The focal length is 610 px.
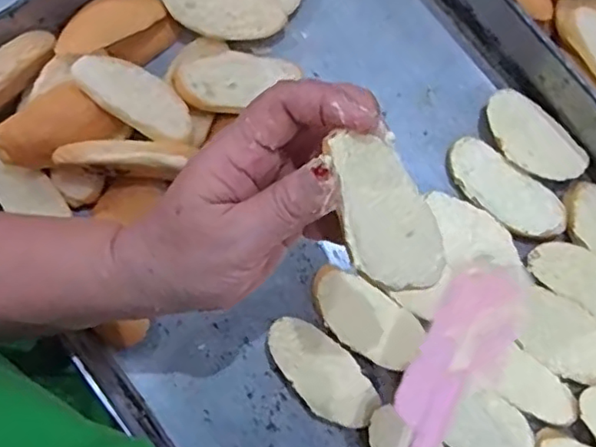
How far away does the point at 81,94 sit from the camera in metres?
0.40

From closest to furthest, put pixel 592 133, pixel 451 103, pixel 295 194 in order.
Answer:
1. pixel 295 194
2. pixel 592 133
3. pixel 451 103

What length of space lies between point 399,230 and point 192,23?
0.26 m

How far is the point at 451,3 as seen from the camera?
0.45 m

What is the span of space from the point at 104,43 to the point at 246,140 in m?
0.21

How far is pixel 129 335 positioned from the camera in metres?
0.41

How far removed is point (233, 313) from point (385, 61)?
221 millimetres

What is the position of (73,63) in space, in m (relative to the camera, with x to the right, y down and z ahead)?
(-0.148, -0.106, 0.401)

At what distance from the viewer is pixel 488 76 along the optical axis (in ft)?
1.50

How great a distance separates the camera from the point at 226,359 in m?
0.41

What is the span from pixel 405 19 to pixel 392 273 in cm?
26.6

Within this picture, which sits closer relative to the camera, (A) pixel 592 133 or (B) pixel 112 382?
(B) pixel 112 382

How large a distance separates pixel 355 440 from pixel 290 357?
7.4 cm

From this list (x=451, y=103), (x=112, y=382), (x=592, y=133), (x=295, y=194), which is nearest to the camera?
(x=295, y=194)

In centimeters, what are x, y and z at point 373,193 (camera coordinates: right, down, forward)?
(3.3, -1.3, 26.1)

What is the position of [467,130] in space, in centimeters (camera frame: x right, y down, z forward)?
(12.5, -6.9, 44.9)

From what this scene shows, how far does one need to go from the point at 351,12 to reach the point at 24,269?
313 mm

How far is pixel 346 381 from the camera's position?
0.39 meters

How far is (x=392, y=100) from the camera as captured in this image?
456 mm

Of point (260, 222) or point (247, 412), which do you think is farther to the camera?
point (247, 412)

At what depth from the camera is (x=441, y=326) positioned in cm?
29.6

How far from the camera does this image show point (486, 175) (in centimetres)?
43.1

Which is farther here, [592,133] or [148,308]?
[592,133]
